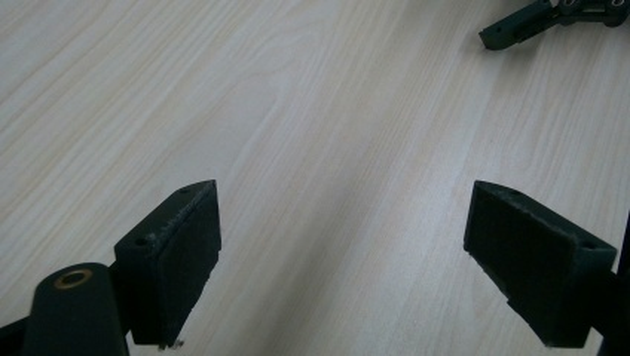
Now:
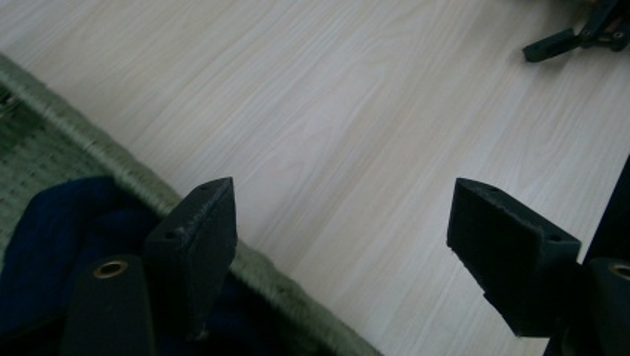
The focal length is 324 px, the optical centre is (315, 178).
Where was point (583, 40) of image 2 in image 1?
[563, 14]
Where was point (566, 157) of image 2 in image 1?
[559, 184]
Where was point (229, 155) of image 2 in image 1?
[35, 256]
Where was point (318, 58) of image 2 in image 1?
[183, 76]
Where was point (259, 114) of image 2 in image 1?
[88, 179]
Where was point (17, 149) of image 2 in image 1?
out of view
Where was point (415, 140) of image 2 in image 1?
[339, 187]
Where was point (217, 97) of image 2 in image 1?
[17, 157]
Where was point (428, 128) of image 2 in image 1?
[358, 165]
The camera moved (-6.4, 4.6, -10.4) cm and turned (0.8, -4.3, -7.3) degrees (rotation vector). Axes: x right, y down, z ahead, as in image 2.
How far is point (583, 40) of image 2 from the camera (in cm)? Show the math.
Match in image 1: (563, 14)
Lens distortion: small
With the camera's turn undone = (563, 14) rotated by (-0.8, 4.3, 7.3) degrees = (622, 45)
Disparity in x = 622 - 583 = 39 px
Pixels from centre = 622 - 315 = 307 px
Depth = (focal length * move right - pixels from centre * move ahead) / disparity = (324 * (-6.4) - 307 * (-10.4)) / 39 = (-2073.6 - (-3192.8)) / 39 = 1119.2 / 39 = 28.7 cm
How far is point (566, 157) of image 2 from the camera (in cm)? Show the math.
Match in image 1: (559, 184)
Lens distortion: small
With the camera's turn undone = (559, 184) rotated by (-0.8, 4.3, 7.3) degrees = (596, 224)
Disparity in y = 224 - 157 = 67 px
Pixels from centre = 224 - 178 = 46 px
Depth = (focal length * move down - pixels from centre * move ahead) / disparity = (324 * 4.6 - 46 * (-10.4)) / 67 = (1490.4 - (-478.4)) / 67 = 1968.8 / 67 = 29.4 cm
